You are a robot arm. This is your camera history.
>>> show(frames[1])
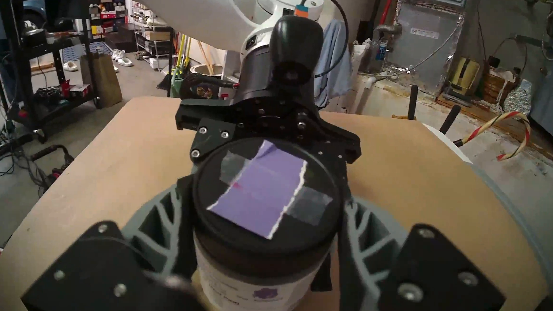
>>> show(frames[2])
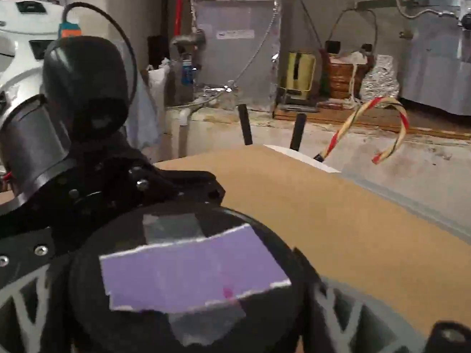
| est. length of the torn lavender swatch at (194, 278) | 0.05 meters |
